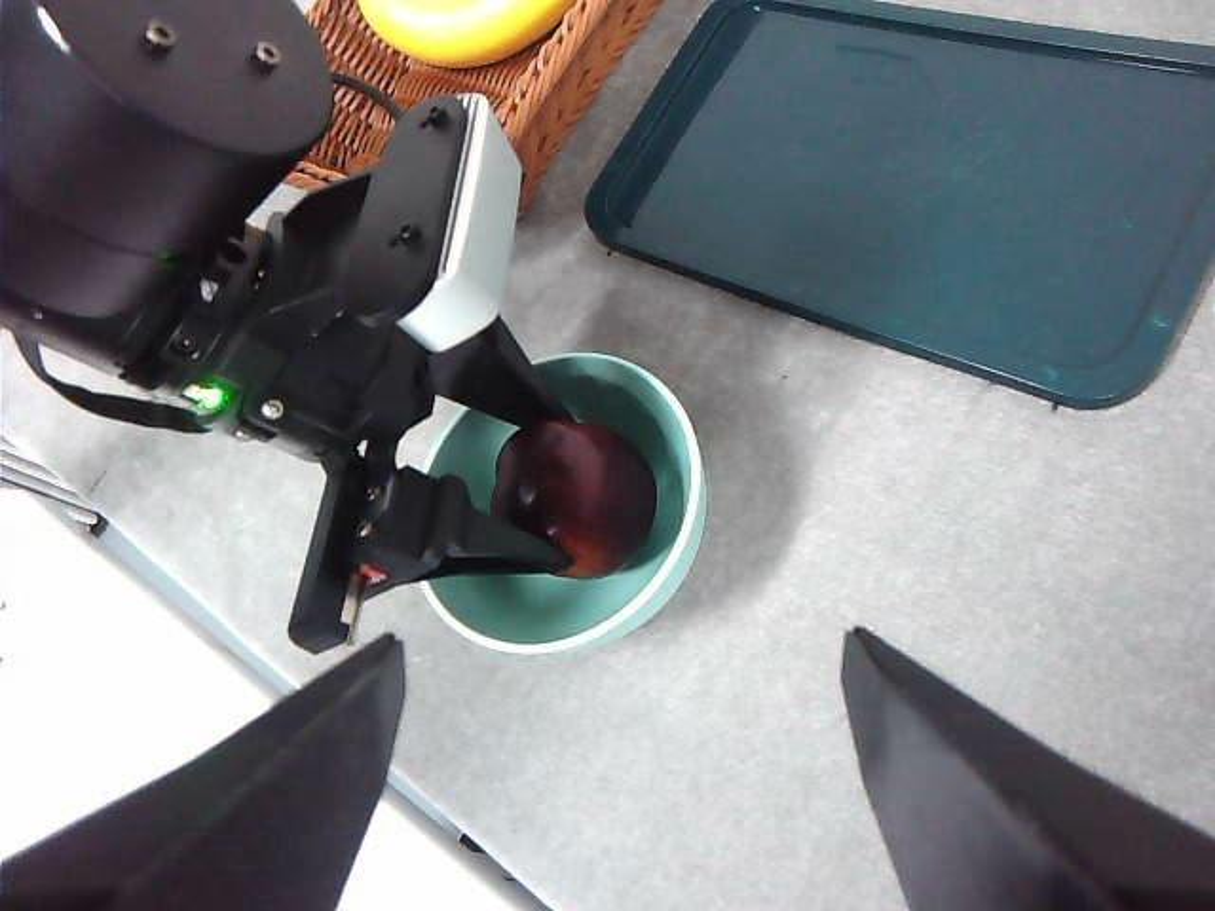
**Width of the plum please. Measure in cm. Use a full sentence.**
From the image, the width of the plum is estimated at 6cm.

**What is the distance between the camera and the teal bowl? Measure in cm. Use a full sentence.**
By my estimate, the teal bowl is 33cm from the camera.

